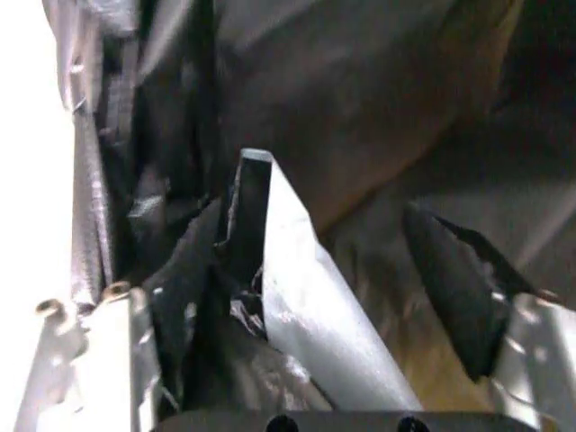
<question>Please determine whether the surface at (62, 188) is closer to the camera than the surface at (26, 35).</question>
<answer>No</answer>
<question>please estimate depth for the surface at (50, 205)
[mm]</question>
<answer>210 mm from the camera.</answer>
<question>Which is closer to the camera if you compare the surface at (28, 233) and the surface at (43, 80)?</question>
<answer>Pretty sure it's the surface at (43, 80).</answer>
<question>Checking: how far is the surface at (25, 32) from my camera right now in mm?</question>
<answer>I'd estimate 154 mm.</answer>
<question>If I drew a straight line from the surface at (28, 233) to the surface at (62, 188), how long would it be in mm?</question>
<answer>That's roughly 40 mm.</answer>
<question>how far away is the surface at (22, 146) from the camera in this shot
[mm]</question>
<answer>182 mm from the camera.</answer>
